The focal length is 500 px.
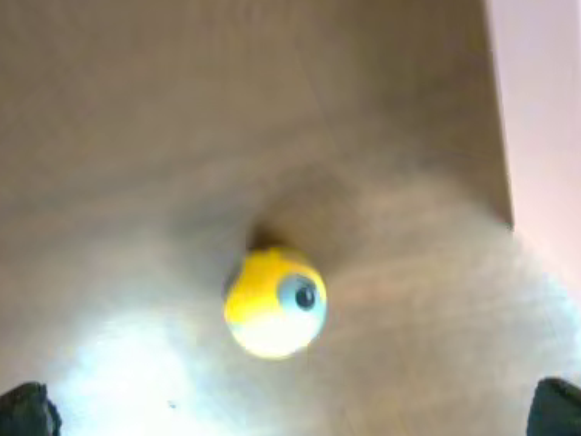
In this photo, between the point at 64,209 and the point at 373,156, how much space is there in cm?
18.6

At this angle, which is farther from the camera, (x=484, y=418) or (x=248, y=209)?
(x=484, y=418)

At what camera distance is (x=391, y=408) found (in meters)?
0.35

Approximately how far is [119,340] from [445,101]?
256 mm

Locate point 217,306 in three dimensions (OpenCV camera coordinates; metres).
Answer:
(-0.047, 0.057, 0.324)

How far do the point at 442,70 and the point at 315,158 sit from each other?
8.1 centimetres

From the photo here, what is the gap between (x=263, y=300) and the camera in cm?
26.0

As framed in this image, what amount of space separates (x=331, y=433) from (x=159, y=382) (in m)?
0.13

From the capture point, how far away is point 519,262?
298 millimetres

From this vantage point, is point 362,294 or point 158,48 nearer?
point 158,48

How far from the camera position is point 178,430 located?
36.9 centimetres

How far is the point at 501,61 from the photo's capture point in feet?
0.83

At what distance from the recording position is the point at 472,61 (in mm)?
257

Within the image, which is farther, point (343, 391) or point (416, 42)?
point (343, 391)

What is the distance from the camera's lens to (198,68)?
267mm

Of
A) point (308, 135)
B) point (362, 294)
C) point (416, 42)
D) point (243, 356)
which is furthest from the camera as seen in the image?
point (243, 356)

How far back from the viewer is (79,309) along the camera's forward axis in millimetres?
332

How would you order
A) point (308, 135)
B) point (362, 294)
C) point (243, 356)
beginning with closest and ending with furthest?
point (308, 135) < point (362, 294) < point (243, 356)

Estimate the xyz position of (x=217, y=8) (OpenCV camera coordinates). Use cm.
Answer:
(-3.7, -10.5, 25.5)

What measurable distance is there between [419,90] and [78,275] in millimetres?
236

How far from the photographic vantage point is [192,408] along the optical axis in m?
0.36

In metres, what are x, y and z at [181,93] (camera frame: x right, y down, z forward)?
(-0.059, -0.067, 0.273)

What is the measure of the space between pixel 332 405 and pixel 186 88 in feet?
0.77
